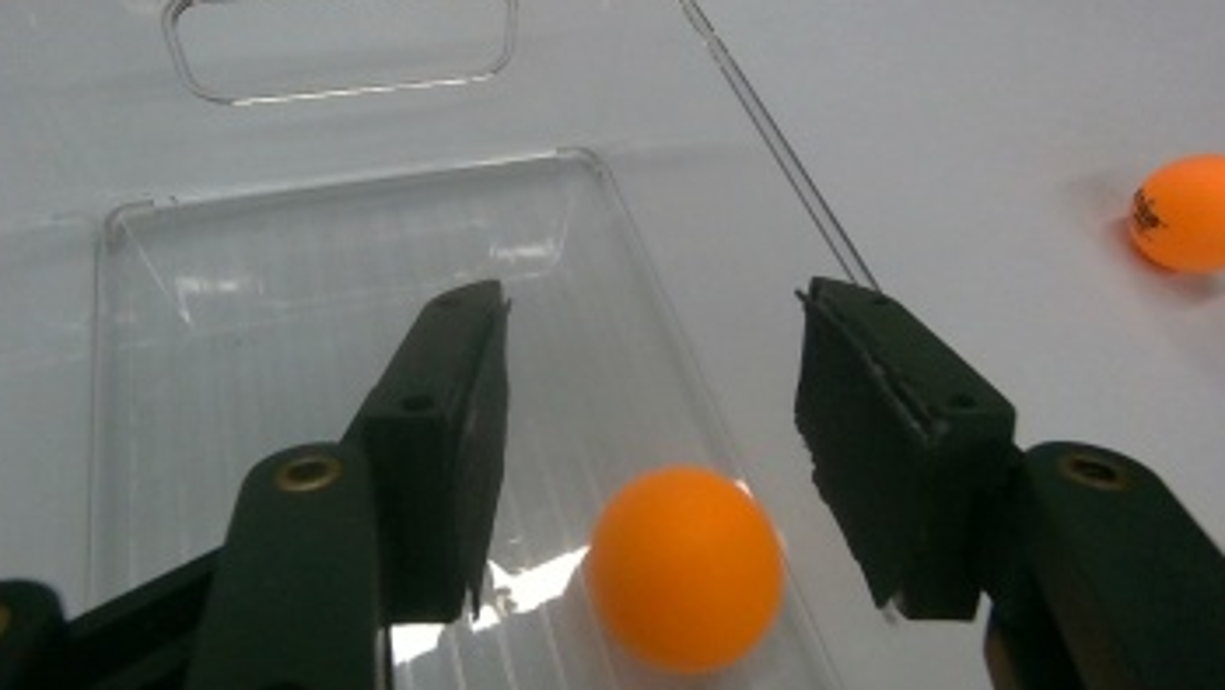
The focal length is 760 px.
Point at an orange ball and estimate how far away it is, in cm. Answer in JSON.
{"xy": [687, 551], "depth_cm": 14.8}
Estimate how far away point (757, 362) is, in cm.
22.3
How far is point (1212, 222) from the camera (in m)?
0.245
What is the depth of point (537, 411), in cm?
20.4
